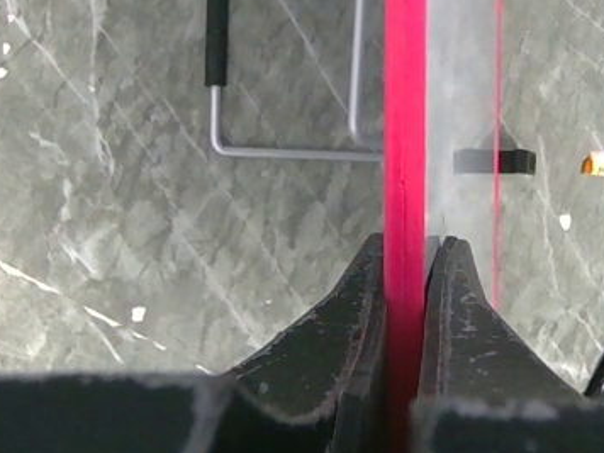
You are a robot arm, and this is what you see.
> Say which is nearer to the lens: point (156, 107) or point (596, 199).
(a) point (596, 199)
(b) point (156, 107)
b
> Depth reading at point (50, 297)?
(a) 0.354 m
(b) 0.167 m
a
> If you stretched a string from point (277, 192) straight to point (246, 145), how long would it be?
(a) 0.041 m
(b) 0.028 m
b
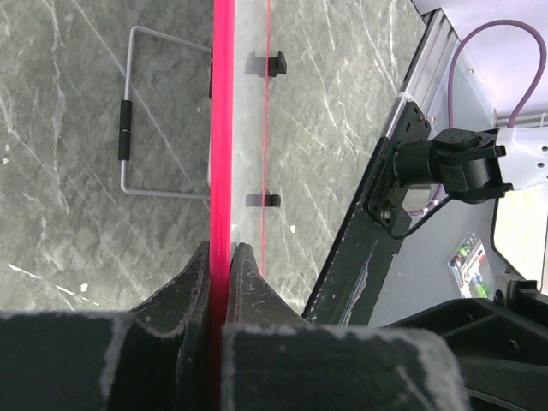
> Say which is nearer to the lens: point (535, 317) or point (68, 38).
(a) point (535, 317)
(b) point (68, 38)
a
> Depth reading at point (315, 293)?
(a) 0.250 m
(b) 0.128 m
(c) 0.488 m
c
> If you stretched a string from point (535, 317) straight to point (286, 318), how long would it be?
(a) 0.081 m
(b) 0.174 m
b
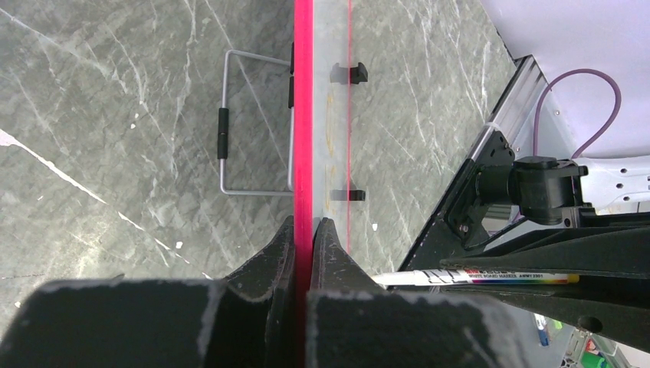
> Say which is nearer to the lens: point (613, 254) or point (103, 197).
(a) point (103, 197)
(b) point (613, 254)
b
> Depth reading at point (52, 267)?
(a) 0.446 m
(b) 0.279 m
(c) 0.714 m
b
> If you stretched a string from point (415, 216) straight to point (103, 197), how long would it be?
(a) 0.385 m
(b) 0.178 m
a
